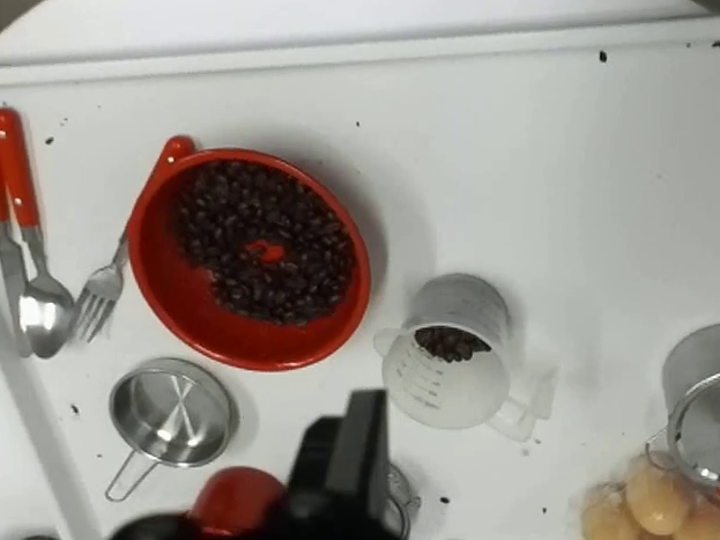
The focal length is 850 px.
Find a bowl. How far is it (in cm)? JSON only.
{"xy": [257, 346], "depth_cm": 62.0}
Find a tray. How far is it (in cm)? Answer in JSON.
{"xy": [626, 167], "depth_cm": 55.3}
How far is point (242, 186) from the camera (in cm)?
56.2
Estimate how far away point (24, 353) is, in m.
0.69
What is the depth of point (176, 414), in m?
0.69
